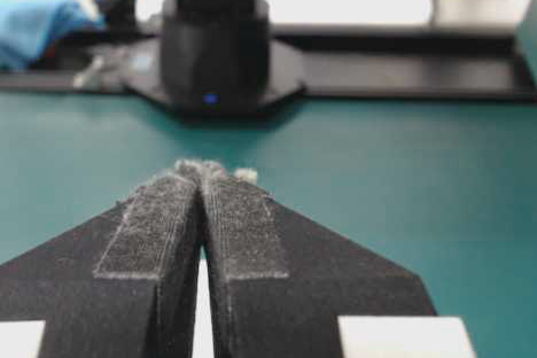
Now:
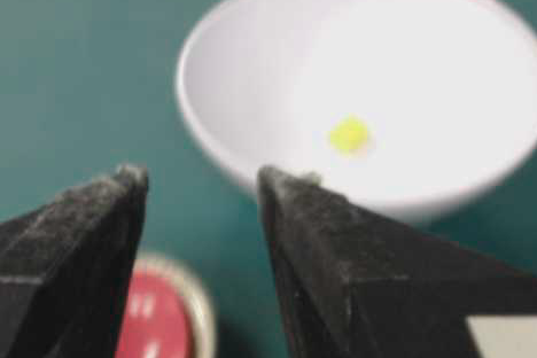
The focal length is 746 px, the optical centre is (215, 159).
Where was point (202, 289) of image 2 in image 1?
out of view
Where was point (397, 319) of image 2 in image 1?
on the gripper
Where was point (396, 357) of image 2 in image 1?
on the gripper
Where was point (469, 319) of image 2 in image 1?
on the gripper
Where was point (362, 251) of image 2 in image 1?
on the gripper
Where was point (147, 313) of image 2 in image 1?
out of view
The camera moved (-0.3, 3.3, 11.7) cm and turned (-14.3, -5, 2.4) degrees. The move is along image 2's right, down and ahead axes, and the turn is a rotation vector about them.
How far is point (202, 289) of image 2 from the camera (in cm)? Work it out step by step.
Same point in image 1: out of view, so can't triangulate
Estimated depth ≈ 32.3 cm
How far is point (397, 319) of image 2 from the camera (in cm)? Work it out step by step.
Same point in image 1: it moves with the camera, so can't triangulate
Estimated depth ≈ 8.4 cm
